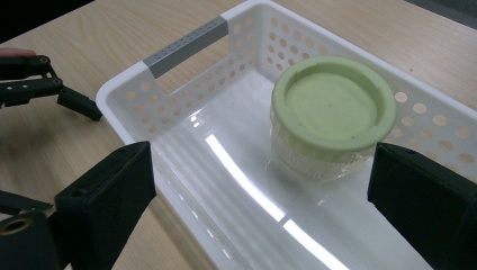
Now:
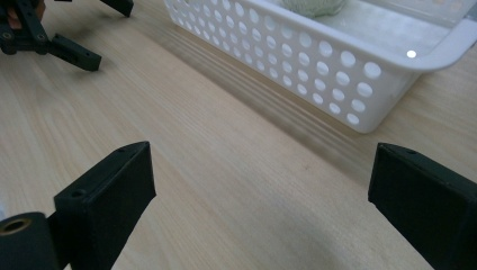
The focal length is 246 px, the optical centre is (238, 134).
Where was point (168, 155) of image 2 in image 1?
out of view
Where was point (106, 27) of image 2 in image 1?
[69, 132]
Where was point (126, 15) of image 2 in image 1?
[95, 119]
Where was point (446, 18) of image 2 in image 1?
hidden
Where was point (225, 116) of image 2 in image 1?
out of view
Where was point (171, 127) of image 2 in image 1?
out of view
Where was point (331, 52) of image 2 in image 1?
out of view
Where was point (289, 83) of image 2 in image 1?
out of view
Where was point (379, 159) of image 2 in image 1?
on the gripper
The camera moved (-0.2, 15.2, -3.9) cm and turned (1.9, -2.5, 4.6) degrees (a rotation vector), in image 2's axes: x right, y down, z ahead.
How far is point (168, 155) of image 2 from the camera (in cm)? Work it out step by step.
In image 1: out of view, so can't triangulate
Depth ≈ 18.8 cm
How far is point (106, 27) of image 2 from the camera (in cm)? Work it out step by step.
In image 1: (69, 132)
Lens distortion: small
With the camera's turn undone = (69, 132) rotated by (-1.9, 2.5, -4.6) degrees = (85, 153)
Shift in y = 153 - 27 = 126 px
Pixels from centre = 153 - 134 = 19 px
Depth = (focal length * move down - pixels from centre * move ahead) / shift = (246 * 15.2 - 19 * (-3.9)) / 126 = (3739.2 - (-74.1)) / 126 = 3813.3 / 126 = 30.3 cm
